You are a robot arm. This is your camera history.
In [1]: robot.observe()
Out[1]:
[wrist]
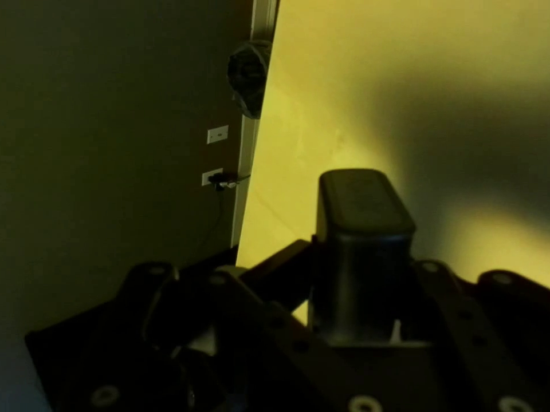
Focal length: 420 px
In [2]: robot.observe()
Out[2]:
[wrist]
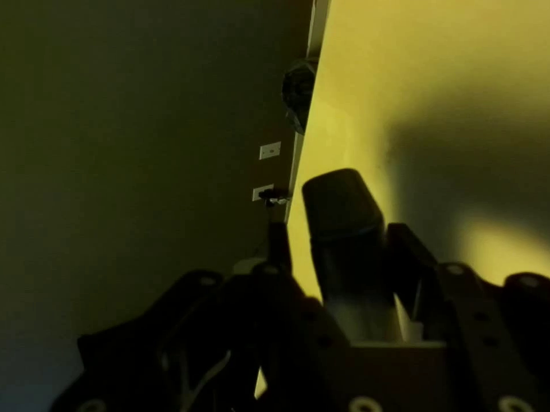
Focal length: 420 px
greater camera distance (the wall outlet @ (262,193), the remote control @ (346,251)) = the wall outlet
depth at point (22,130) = 1.328 metres
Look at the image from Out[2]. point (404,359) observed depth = 0.093 metres
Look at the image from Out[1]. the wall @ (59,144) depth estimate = 1.471 metres
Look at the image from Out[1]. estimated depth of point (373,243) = 0.123 metres
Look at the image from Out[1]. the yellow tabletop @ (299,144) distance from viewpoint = 0.255 metres
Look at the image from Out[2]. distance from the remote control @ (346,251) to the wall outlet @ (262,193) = 1.881 metres
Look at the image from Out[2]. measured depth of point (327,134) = 0.249 metres
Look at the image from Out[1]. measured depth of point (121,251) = 1.885 metres
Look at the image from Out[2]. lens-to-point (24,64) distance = 1.253 metres
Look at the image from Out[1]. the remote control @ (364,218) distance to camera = 0.129 metres
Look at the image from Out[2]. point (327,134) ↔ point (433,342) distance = 0.164 metres
